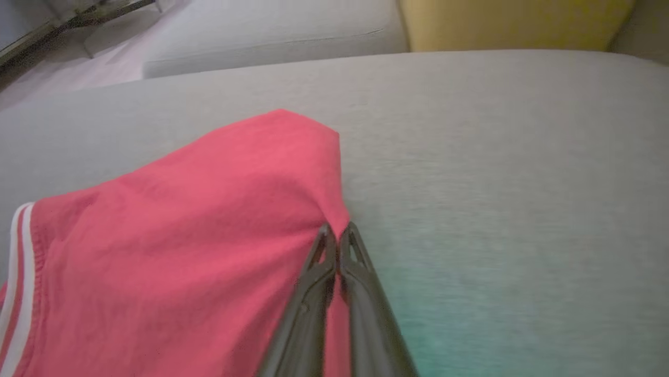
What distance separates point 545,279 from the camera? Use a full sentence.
Point 545,279 lies at roughly 13.2 cm from the camera.
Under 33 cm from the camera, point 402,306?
Yes
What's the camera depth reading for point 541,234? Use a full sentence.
From where the picture was taken, point 541,234 is about 15.0 cm away.
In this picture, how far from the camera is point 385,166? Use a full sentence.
Seen from the camera, point 385,166 lies at a depth of 19.5 cm.
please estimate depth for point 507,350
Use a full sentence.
From the viewpoint of this photo, point 507,350 is 11.4 cm away.
